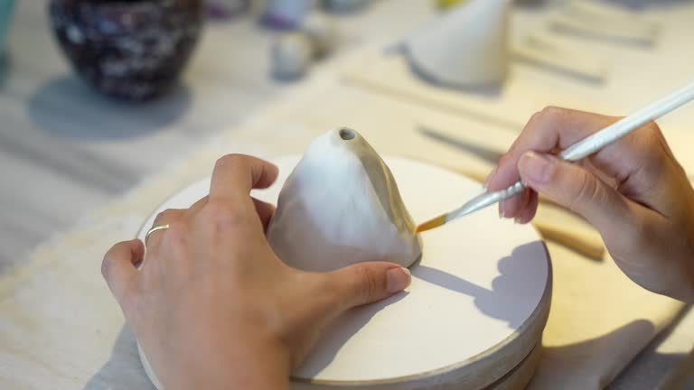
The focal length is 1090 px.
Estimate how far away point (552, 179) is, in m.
0.572
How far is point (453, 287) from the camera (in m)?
0.605
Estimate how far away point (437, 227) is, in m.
0.640
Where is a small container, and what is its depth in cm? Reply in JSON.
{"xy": [291, 56], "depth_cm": 99.2}
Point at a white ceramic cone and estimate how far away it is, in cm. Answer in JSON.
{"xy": [342, 208], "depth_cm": 59.6}
